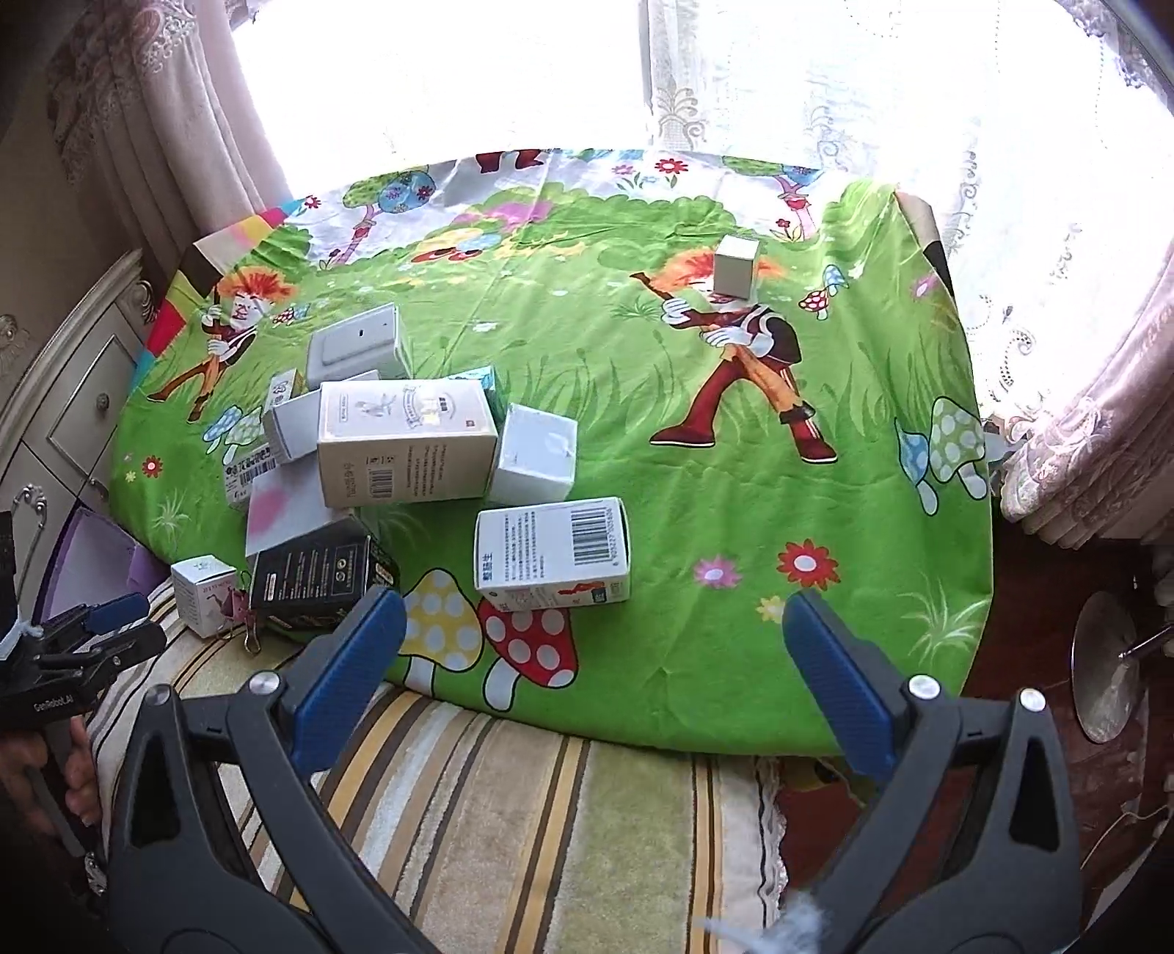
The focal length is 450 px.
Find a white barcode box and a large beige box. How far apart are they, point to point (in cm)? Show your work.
White barcode box: pixel (550, 554), depth ≈ 19.5 cm
Large beige box: pixel (403, 448), depth ≈ 21.3 cm
Difference across the image ≈ 9.0 cm
Depth difference = 21.3 - 19.5 = 1.8 cm
Total distance = sqrt(difference across the image^2 + depth difference^2) = sqrt(9.0^2 + 1.8^2) = 9.2 cm
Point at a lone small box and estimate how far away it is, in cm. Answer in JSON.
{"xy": [734, 268], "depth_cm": 34.6}
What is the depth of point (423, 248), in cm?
49.9
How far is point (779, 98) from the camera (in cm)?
41.2
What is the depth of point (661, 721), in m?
0.180
